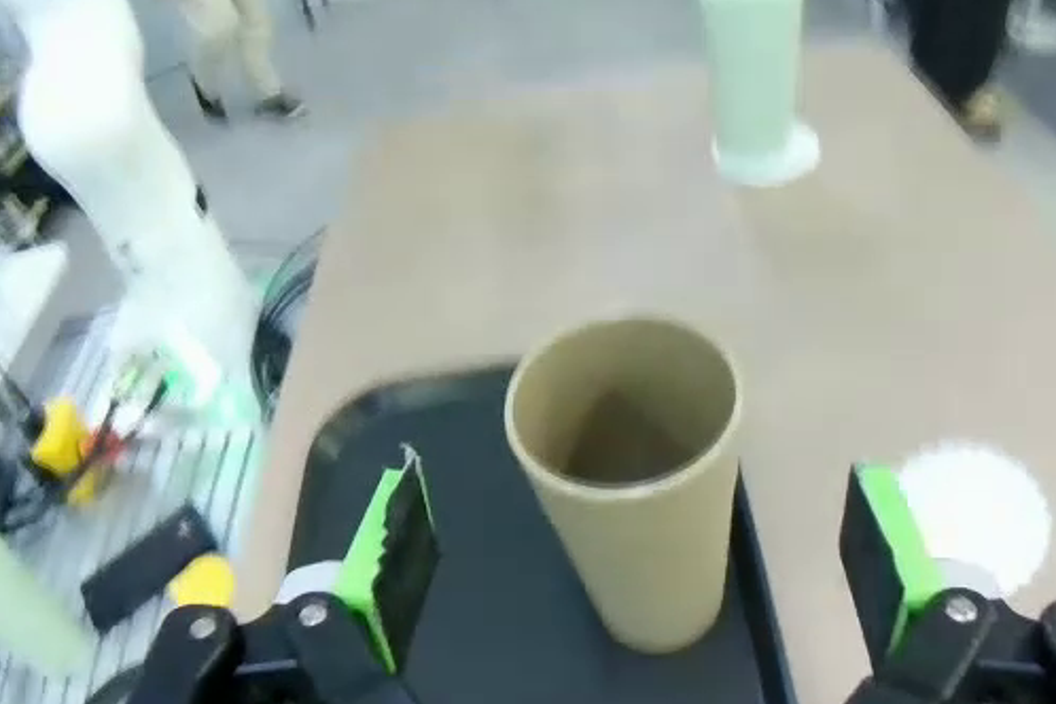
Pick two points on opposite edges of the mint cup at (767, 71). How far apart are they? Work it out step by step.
True size ≈ 7.2 cm
Edge pixels: (714, 78), (800, 67)
Apparent size = sqrt((800 - 714)^2 + (78 - 67)^2) = 87 px
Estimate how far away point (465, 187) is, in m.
0.693
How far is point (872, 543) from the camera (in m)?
0.117
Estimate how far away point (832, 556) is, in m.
0.382
